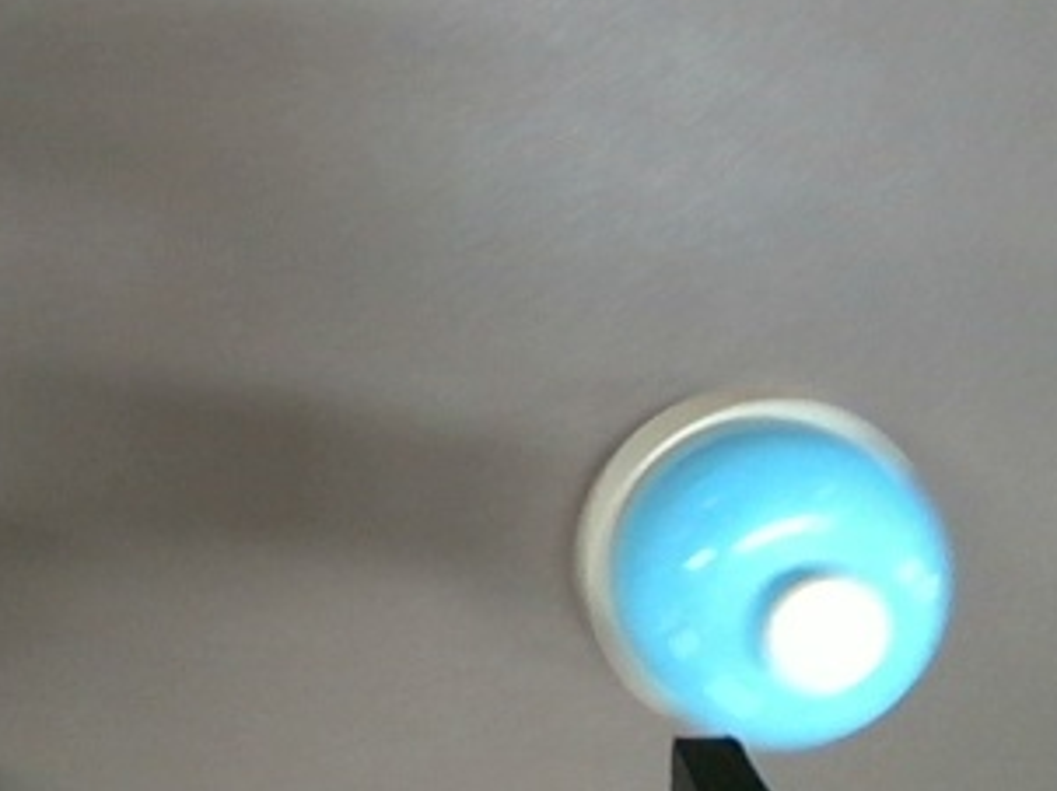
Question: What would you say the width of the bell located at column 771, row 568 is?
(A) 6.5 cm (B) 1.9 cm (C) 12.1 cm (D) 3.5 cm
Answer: (A) 6.5 cm

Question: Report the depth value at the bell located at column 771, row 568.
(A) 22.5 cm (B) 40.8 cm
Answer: (A) 22.5 cm

